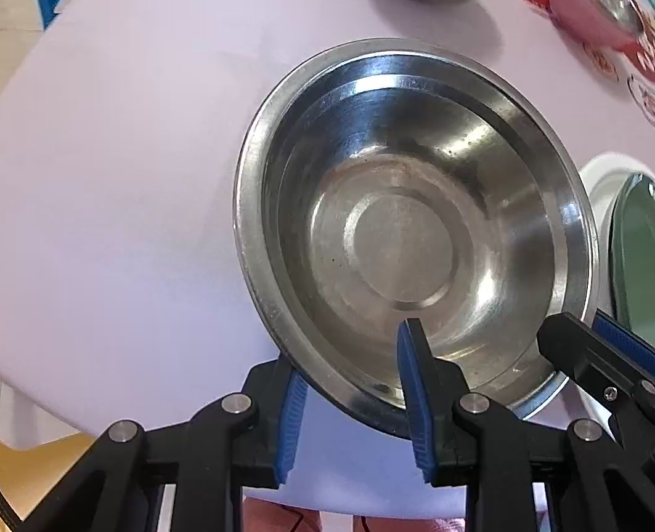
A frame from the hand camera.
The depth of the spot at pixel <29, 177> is 0.15m.
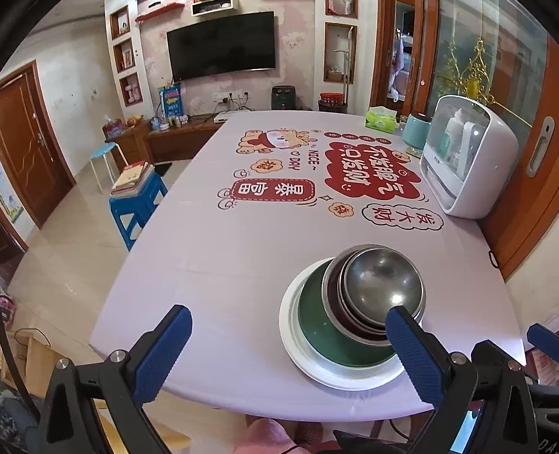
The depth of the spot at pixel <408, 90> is 0.97m.
